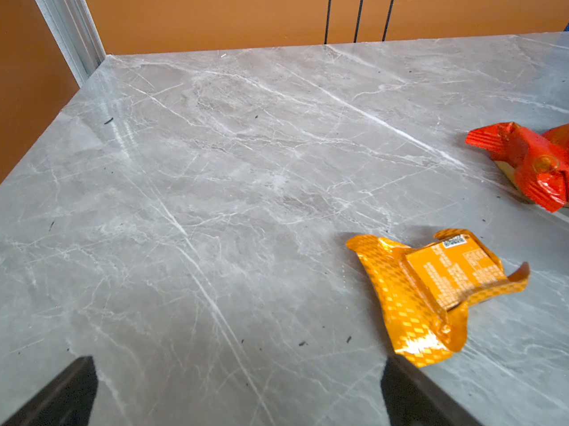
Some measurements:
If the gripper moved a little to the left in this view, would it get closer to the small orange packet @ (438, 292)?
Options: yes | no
no

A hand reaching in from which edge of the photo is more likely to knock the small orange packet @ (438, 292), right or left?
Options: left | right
right

